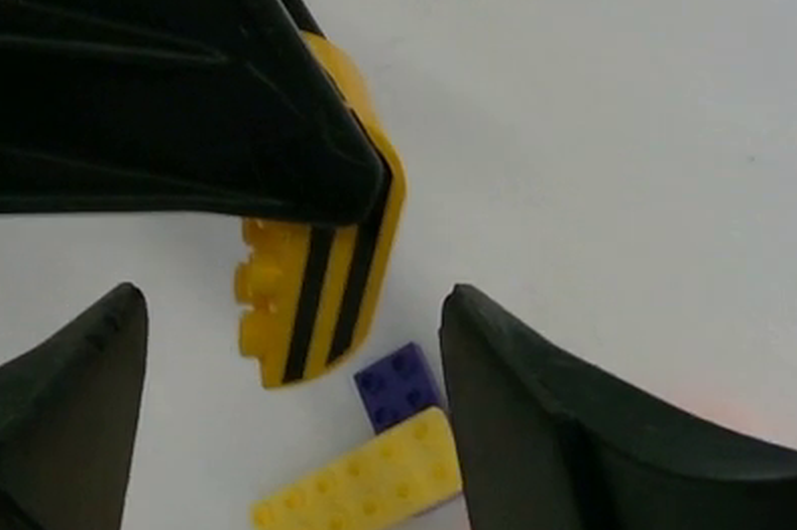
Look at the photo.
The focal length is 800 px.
Should the yellow brick @ 404,470 go down or up in the frame in order to reach the purple brick @ 396,387?
(A) down
(B) up
(B) up
Tell me: right or left, which direction moves the gripper away from the purple brick @ 396,387?
(A) left
(B) right
(A) left
Moving forward 4 centimetres, would the gripper's fingertips stop short of the purple brick @ 396,387?
(A) Yes
(B) No
(A) Yes
Moving 2 centimetres along the pointing direction, do the gripper's fingertips undershoot the yellow brick @ 404,470?
(A) Yes
(B) No
(A) Yes
Quick check: is the end effector to the right of the yellow brick @ 404,470?
(A) No
(B) Yes
(A) No
